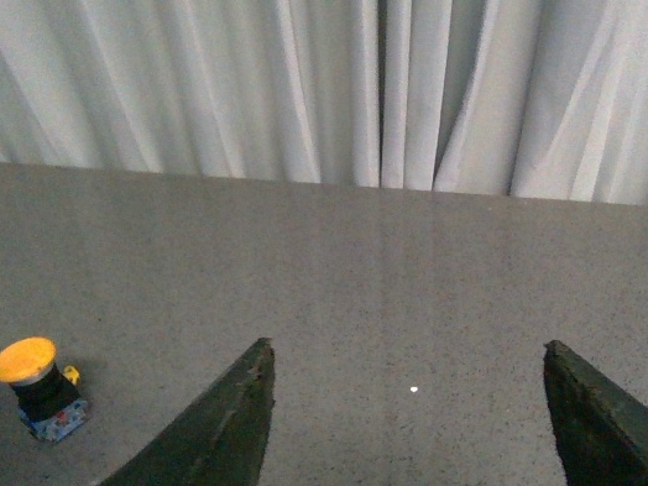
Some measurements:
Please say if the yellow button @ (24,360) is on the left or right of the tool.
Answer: The yellow button @ (24,360)? left.
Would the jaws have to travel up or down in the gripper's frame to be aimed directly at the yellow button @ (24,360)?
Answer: It's down.
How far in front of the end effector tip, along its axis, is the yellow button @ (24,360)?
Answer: Roughly 6.4 inches.
